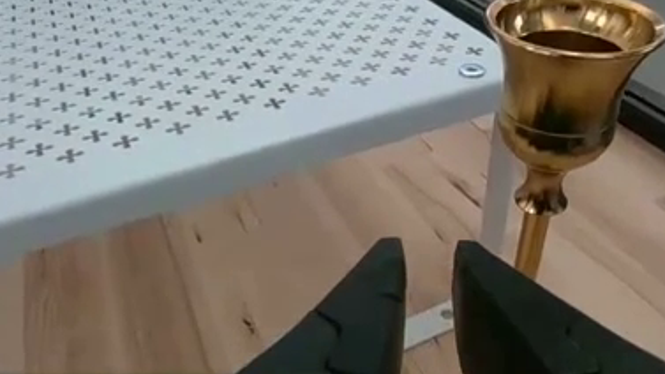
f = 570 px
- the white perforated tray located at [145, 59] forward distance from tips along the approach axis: 120 mm
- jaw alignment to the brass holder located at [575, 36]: right: 29 mm, up: 40 mm
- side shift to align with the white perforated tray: left: 97 mm
